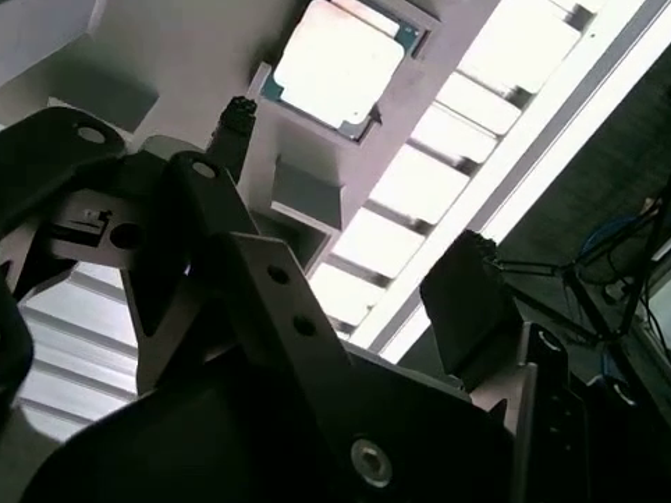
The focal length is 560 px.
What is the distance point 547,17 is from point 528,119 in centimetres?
4.5

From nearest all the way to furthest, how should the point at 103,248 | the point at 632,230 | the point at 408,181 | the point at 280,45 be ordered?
the point at 103,248
the point at 280,45
the point at 408,181
the point at 632,230

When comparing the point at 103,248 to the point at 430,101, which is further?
the point at 430,101

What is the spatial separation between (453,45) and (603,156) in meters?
1.088

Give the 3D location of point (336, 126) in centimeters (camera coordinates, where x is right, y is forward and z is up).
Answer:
(0.0, 23.6, 5.4)

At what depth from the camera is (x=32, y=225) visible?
8.3 cm

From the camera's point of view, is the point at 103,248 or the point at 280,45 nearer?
the point at 103,248

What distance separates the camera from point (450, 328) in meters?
0.137

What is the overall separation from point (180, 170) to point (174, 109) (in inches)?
6.05

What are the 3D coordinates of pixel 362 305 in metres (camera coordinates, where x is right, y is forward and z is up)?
(0.015, 0.321, -0.031)

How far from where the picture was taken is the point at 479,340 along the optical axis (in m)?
0.127

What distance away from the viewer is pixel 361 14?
211mm

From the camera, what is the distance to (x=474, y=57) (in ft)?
0.790

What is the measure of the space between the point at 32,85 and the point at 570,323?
1.010 metres

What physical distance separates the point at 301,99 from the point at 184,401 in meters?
0.179

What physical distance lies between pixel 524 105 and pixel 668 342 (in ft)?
4.239

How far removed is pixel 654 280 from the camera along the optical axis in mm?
1220

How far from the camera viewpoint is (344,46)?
21.5 cm

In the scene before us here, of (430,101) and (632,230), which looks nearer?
(430,101)

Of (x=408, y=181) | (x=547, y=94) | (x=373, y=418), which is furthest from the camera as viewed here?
(x=408, y=181)

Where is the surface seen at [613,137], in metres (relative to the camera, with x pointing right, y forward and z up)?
(0.576, 1.155, 0.237)

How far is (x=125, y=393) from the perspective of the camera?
1.180ft

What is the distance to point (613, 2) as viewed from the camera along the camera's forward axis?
22.9 cm
